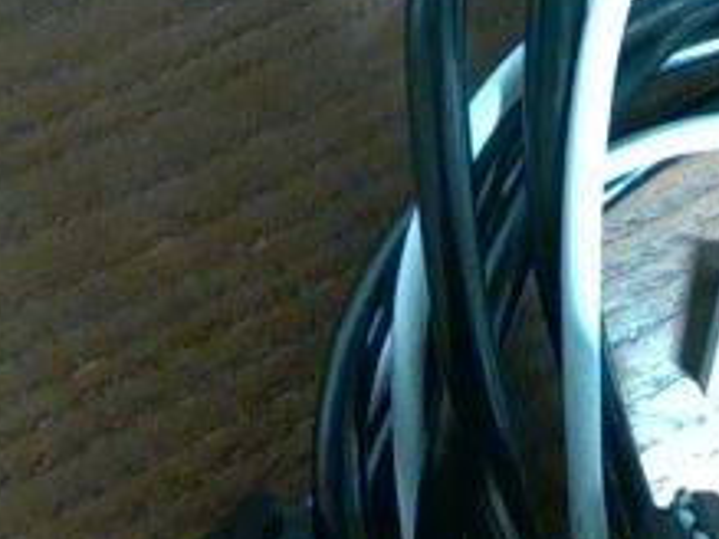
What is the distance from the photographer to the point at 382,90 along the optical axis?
9.9 cm

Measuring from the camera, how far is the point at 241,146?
0.322 feet

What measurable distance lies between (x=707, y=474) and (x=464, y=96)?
4.7cm

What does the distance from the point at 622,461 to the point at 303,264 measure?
0.034 meters

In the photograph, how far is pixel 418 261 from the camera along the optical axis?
0.094 metres

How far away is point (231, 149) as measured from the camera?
9.8 cm

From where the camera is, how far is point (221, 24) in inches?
3.80

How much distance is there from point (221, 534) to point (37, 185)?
0.114 feet

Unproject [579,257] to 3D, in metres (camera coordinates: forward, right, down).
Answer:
(0.091, 0.019, -0.001)

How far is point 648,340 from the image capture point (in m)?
0.104

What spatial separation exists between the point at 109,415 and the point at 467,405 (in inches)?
1.27

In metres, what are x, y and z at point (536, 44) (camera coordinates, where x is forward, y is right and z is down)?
(0.091, 0.016, -0.020)

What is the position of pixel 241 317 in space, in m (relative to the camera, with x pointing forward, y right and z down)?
(0.100, -0.010, 0.004)

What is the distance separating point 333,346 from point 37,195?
0.029m

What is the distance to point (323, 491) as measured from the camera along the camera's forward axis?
97 millimetres

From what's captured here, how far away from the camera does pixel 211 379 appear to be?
10.1cm

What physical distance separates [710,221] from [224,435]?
0.167 ft

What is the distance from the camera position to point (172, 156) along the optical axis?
0.320 feet
